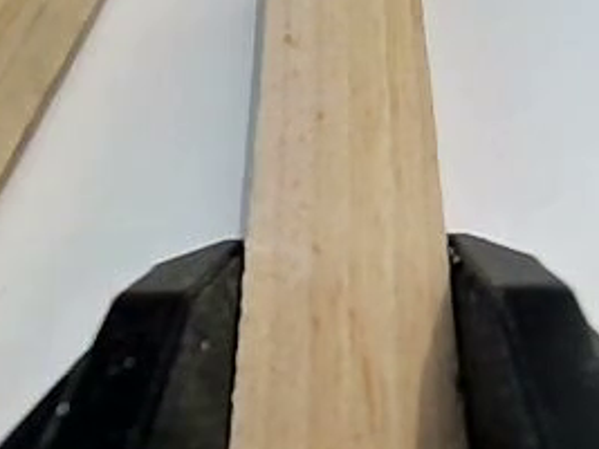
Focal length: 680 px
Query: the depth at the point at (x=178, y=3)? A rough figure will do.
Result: 15cm
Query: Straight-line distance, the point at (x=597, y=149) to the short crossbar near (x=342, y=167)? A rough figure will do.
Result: 5cm
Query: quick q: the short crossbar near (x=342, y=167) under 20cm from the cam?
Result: yes
